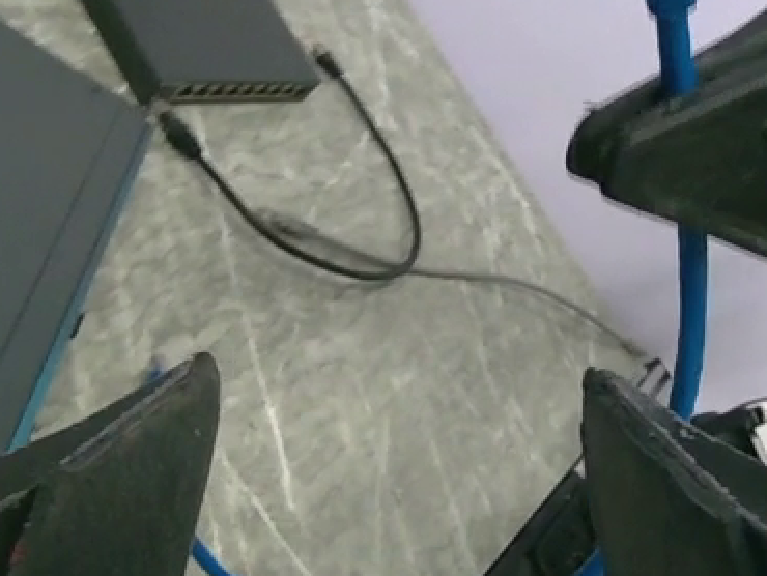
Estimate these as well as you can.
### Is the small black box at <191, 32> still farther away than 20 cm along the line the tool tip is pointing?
yes

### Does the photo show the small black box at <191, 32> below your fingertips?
no

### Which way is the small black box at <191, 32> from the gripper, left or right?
left

